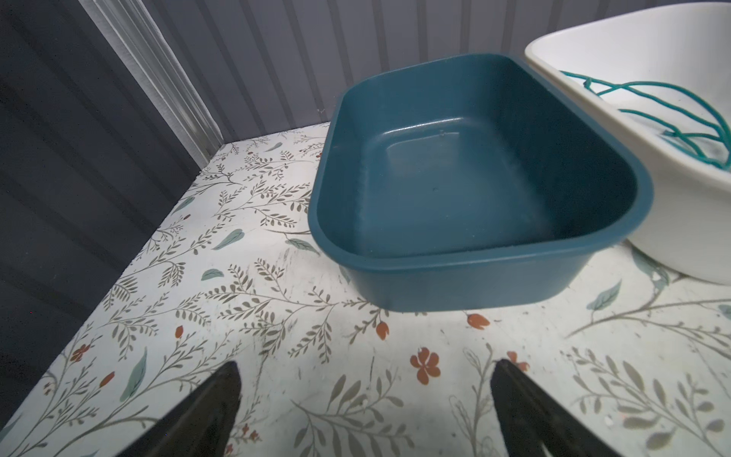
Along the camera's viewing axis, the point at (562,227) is 164mm out.
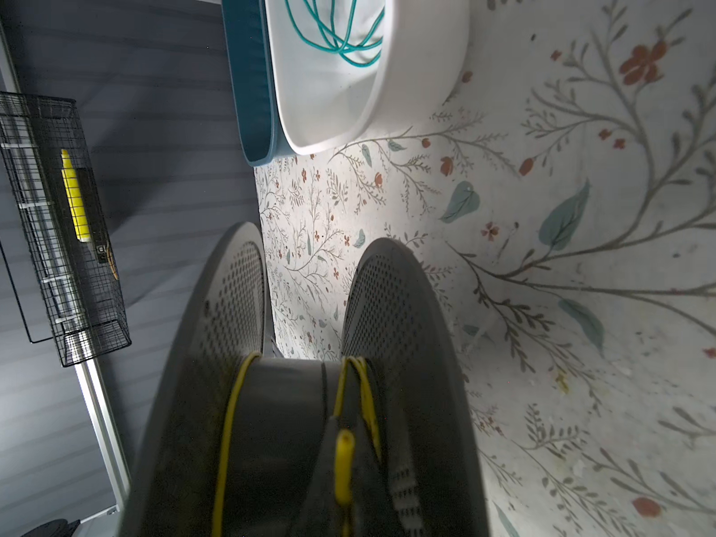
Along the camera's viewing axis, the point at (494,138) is 166mm out.
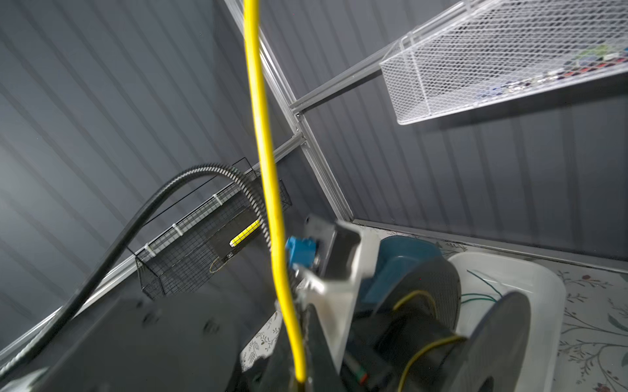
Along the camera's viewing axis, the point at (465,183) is 506mm out.
